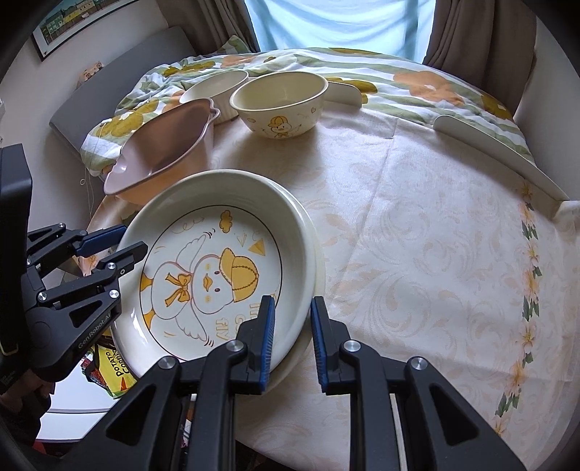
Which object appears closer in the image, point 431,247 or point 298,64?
point 431,247

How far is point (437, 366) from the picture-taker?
0.398 ft

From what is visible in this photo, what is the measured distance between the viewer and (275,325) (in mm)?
131

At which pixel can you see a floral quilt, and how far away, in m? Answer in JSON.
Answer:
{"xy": [362, 69], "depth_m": 0.630}

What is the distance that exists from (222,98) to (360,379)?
316 mm

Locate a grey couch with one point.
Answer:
(108, 83)

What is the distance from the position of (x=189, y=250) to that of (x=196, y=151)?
0.090 meters

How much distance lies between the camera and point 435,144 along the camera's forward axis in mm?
202

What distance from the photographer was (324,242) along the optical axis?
0.581ft

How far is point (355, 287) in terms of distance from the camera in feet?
0.519

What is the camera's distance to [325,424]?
118 mm

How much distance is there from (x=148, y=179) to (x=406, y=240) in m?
0.231

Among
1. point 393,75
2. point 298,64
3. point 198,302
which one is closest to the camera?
point 198,302

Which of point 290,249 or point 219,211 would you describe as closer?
point 290,249

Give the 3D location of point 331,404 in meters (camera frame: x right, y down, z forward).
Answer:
(0.028, 0.108, 0.125)

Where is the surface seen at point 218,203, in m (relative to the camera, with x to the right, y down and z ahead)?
(-0.062, -0.037, 0.181)

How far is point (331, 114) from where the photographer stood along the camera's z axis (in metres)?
0.242

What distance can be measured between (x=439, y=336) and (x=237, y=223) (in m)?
0.181

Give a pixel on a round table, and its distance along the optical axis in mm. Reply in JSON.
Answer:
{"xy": [416, 225], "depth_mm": 171}

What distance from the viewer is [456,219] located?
0.166 meters
